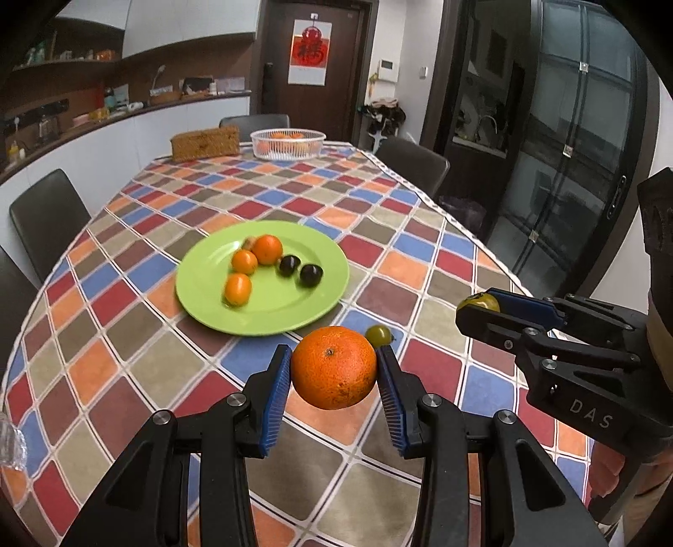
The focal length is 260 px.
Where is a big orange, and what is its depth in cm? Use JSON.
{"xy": [332, 369], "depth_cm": 10.0}
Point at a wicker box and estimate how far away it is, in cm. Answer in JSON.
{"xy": [221, 141], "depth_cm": 74.1}
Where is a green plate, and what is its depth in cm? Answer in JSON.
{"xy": [279, 304], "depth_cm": 28.7}
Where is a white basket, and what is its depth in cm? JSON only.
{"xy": [272, 149], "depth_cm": 73.7}
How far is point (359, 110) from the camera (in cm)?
189.3
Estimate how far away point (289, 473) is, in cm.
16.0
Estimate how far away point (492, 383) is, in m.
0.236
